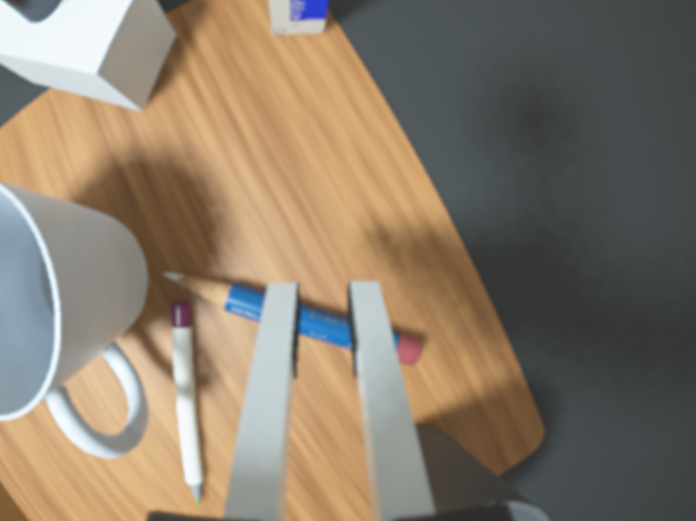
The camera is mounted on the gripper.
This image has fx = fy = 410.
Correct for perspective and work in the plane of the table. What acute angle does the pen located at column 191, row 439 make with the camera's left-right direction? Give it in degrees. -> 89 degrees
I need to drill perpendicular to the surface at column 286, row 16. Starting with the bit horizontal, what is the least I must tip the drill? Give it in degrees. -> 0 degrees
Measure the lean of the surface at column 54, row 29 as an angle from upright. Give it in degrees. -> 89 degrees
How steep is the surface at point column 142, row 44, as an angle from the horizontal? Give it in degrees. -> 90 degrees
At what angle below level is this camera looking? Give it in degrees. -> 82 degrees
